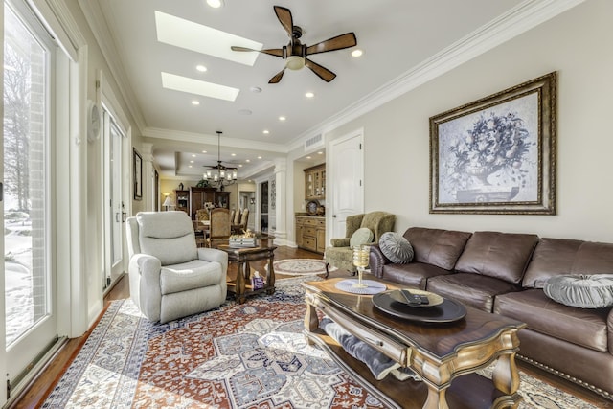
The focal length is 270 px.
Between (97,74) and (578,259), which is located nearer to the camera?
(578,259)

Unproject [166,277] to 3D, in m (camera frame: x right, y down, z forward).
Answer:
(-1.21, 0.63, 2.30)

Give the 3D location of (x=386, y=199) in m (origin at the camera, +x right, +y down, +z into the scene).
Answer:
(1.19, -0.07, 3.99)

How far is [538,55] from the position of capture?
236 centimetres

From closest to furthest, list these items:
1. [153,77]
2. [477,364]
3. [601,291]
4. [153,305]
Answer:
1. [477,364]
2. [601,291]
3. [153,305]
4. [153,77]

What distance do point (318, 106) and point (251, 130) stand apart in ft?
6.47

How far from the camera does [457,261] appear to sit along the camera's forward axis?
8.66ft

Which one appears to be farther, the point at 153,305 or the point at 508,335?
the point at 153,305

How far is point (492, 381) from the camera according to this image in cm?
126

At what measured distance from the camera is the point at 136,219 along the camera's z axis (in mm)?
2730

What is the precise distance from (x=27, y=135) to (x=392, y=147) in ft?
12.4

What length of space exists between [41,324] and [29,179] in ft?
3.19

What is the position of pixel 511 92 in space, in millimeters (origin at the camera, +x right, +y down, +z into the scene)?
(1933, -1055, 2514)

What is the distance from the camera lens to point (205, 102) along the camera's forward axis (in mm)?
4457

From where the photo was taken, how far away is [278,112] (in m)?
4.88

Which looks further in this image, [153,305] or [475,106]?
[475,106]

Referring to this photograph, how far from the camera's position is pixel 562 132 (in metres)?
2.22

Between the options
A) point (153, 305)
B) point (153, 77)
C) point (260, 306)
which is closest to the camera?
point (153, 305)

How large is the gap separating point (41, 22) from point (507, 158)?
3812 millimetres

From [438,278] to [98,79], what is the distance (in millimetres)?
3678

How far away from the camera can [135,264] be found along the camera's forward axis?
2408mm

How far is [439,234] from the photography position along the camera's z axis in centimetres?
295

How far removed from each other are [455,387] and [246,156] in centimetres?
710
